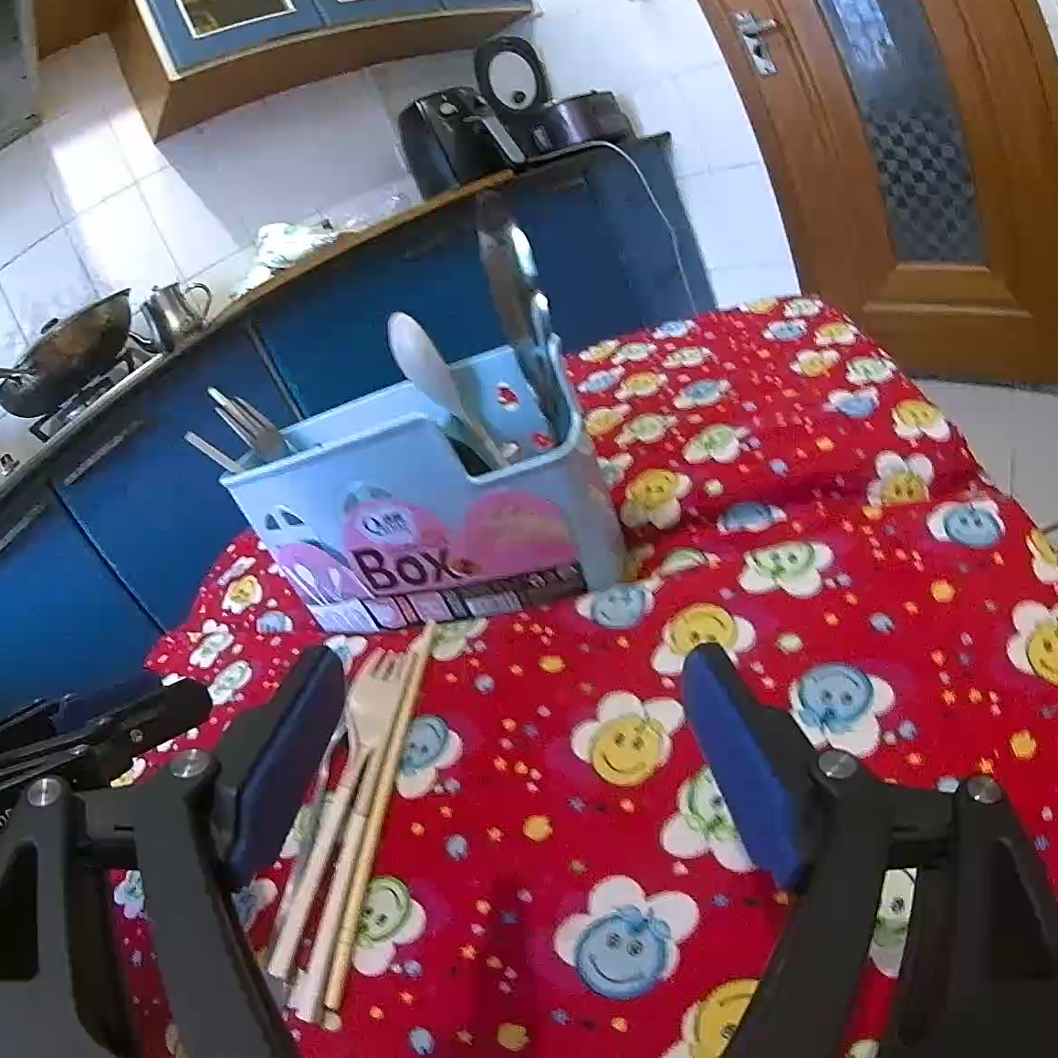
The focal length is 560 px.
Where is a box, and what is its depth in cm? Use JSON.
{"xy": [373, 519], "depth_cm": 25.8}
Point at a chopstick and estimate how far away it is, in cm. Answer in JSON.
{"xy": [419, 647], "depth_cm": 27.0}
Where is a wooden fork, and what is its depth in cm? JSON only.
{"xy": [373, 693], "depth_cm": 24.4}
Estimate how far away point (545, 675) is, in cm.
22.2
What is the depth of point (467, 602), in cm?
27.6
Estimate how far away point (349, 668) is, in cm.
27.9
